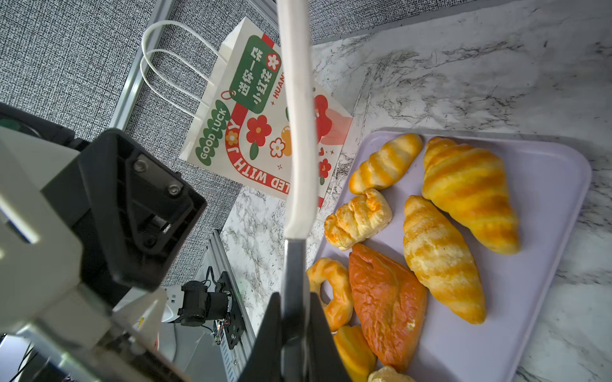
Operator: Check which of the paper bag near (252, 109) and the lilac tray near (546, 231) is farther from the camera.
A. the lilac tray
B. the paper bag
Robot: B
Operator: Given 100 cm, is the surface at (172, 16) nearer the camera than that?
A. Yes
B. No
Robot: A
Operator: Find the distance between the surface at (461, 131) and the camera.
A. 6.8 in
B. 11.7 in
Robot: B
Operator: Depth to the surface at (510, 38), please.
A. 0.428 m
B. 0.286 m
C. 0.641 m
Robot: B
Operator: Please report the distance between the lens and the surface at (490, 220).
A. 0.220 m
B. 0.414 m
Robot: A
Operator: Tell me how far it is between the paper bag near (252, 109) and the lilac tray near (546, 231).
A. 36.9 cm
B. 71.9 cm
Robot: A
